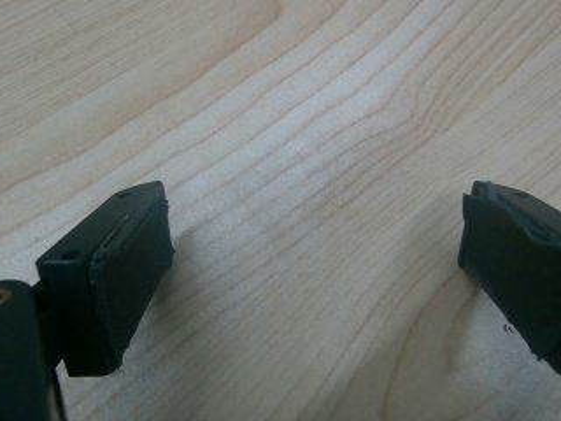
Input: quick check: the spot at pixel <553, 221> or the spot at pixel <560, 130> closer to cam?
Output: spot at pixel <553, 221>
Input: The spot at pixel <102, 169> is how far from the camera? Report lengths in centimetres. Round it. Leave out the unit.
Output: 12
Input: What is the distance between the camera and the spot at pixel <65, 286>? Report lengths in centimetres. Round it. Leave out the unit.
Output: 6
Input: does the spot at pixel <244, 188> sit further than 28 centimeters away from the lens
Output: no
